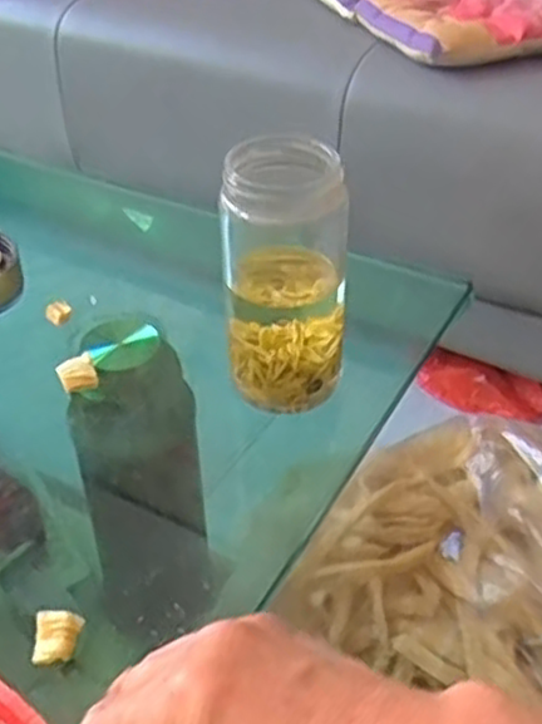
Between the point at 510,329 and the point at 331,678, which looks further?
the point at 510,329

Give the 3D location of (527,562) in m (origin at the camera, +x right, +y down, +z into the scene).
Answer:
(0.258, 0.201, 0.862)

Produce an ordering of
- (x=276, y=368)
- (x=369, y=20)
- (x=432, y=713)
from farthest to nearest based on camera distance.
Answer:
(x=369, y=20), (x=276, y=368), (x=432, y=713)

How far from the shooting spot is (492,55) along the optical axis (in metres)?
0.833

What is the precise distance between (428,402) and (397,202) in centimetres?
30.8

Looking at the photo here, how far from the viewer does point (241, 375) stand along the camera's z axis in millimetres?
501

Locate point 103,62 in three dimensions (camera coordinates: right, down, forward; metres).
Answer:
(-0.198, -0.355, 0.992)

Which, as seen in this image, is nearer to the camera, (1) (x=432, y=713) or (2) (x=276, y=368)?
(1) (x=432, y=713)

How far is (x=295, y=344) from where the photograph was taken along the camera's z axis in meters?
0.487

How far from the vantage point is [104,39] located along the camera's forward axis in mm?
976

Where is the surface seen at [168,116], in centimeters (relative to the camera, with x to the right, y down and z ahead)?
(-12.1, -29.2, 99.7)

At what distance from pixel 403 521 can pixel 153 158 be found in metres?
0.529

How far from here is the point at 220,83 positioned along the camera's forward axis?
37.06 inches

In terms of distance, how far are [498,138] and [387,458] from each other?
1.142 feet

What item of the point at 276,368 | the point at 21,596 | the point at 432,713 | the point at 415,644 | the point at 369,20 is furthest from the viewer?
the point at 369,20

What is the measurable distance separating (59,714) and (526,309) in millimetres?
627

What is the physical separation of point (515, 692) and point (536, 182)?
47.5 cm

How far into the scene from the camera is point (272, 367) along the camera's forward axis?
0.487m

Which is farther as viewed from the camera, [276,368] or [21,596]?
[21,596]

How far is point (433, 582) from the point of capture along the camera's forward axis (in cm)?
84.7

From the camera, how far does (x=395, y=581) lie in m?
0.860

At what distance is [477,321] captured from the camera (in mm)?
1008

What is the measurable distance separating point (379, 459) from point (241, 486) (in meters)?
0.259
